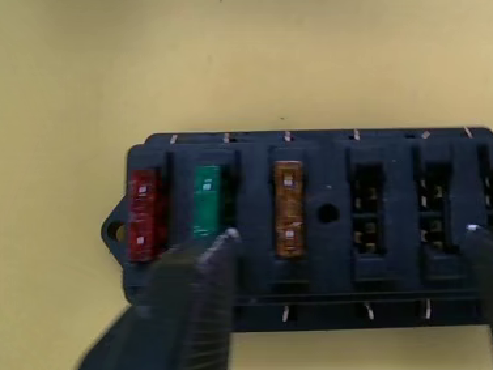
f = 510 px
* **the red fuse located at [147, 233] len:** 2.0 cm
